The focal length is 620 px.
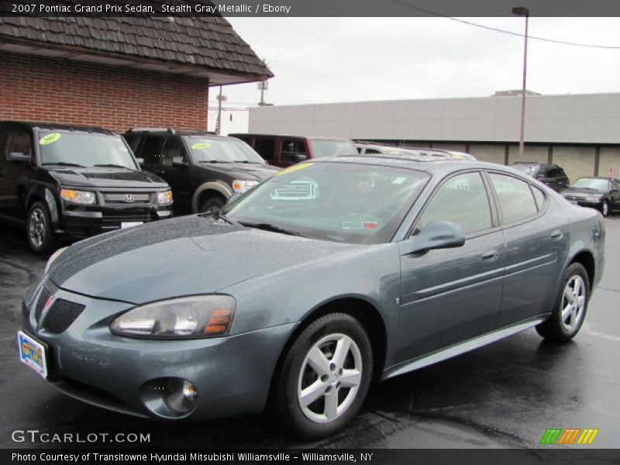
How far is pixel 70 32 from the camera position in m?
11.4

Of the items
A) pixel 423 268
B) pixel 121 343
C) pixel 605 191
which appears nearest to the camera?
pixel 121 343

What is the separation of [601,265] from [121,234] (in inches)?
165

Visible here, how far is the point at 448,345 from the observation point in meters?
4.02

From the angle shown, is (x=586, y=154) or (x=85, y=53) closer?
(x=85, y=53)

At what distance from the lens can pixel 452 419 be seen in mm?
3701

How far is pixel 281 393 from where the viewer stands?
310 centimetres

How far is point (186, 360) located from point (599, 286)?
6.84 meters

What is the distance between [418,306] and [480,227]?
37.4 inches

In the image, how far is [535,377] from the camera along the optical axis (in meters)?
4.52

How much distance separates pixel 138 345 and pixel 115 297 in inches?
12.1

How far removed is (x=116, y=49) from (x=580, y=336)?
9726 mm

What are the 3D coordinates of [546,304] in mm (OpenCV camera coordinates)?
(1860, 569, 4910)

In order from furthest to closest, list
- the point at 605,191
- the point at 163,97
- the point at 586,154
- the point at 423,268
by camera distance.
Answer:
the point at 586,154
the point at 605,191
the point at 163,97
the point at 423,268

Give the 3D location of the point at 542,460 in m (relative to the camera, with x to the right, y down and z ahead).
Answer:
(1.22, 1.20, 3.28)

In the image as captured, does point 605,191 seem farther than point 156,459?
Yes

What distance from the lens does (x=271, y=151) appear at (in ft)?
45.5

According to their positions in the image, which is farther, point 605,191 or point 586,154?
point 586,154

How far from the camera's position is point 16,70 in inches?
470

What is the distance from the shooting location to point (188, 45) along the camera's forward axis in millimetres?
13117

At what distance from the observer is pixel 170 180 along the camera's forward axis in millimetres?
10742

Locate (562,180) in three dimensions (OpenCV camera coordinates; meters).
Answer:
(10.57, -2.16, 26.19)

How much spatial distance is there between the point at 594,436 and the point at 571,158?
112 ft
